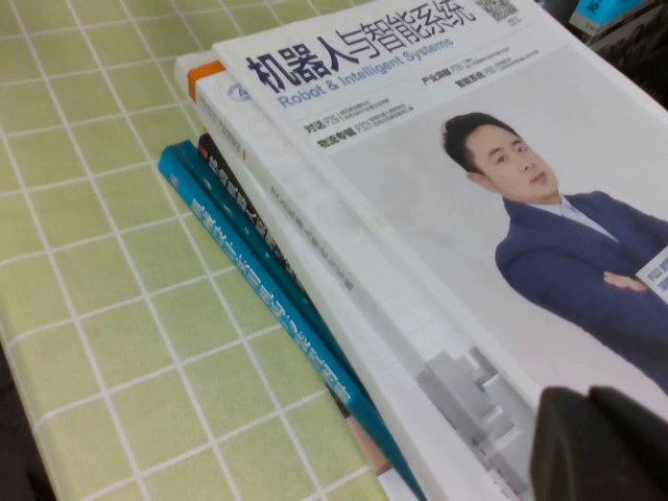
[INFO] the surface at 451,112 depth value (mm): 324
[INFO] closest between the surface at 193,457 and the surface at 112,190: surface at 193,457
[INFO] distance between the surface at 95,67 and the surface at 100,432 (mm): 239
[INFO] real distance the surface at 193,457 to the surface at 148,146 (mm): 190
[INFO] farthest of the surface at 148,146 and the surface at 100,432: surface at 148,146
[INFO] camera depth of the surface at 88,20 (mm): 432
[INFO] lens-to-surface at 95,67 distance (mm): 412
